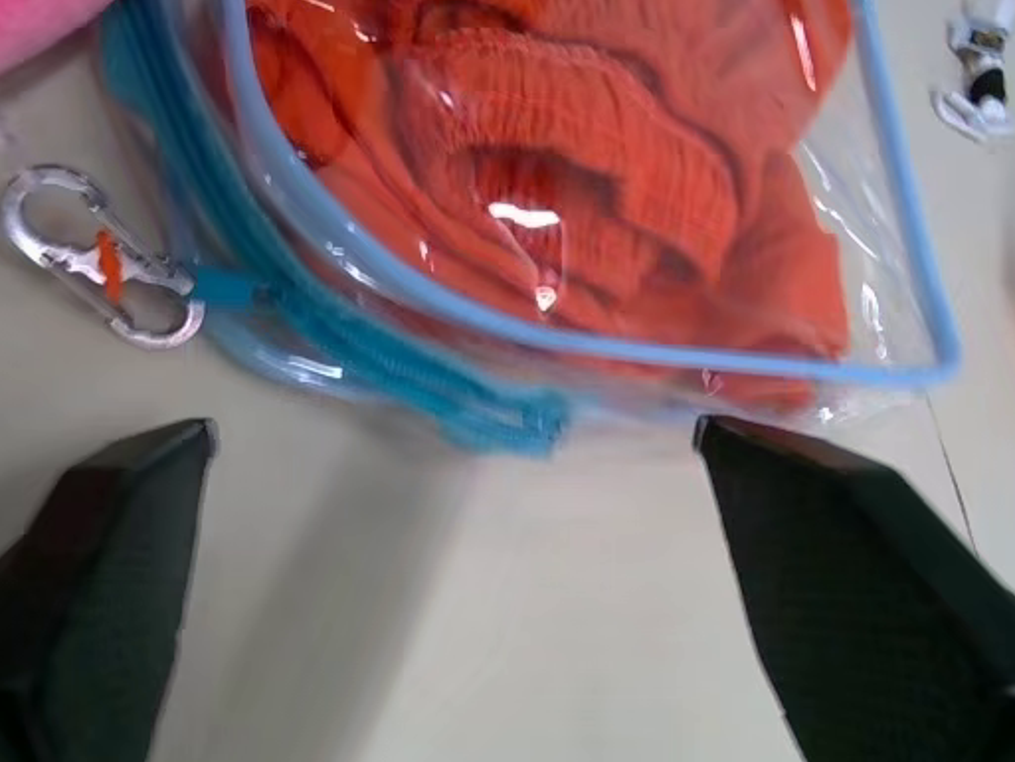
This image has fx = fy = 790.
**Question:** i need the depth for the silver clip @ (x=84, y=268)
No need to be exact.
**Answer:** 12 cm

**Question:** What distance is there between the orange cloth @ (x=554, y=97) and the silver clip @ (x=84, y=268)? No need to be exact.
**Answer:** 8 cm

